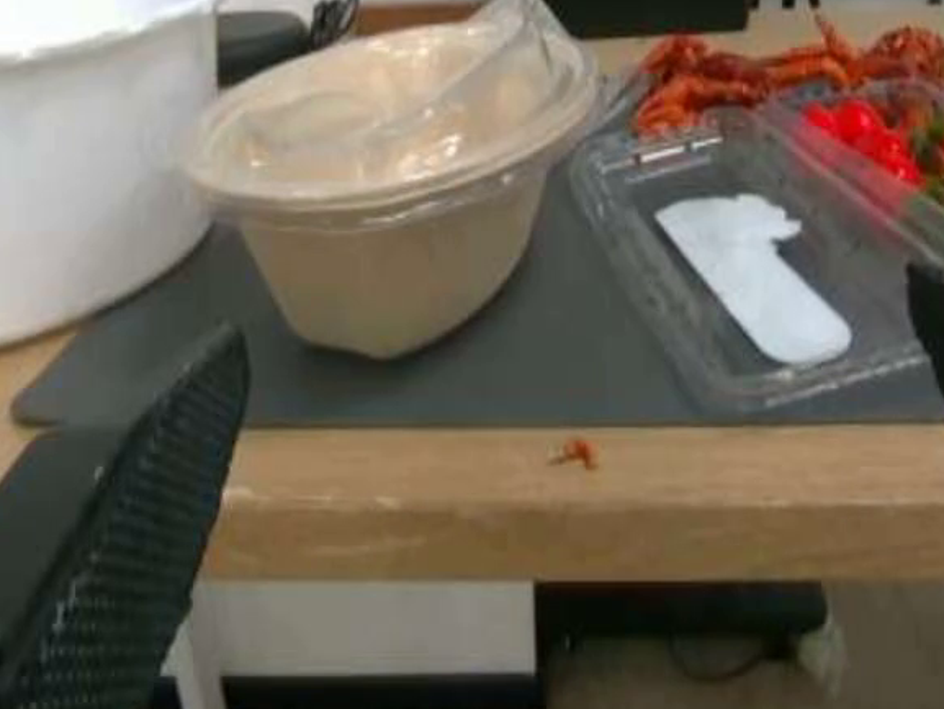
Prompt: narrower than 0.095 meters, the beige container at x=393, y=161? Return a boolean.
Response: false

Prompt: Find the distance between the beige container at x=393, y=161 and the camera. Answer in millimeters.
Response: roughly 256 millimeters

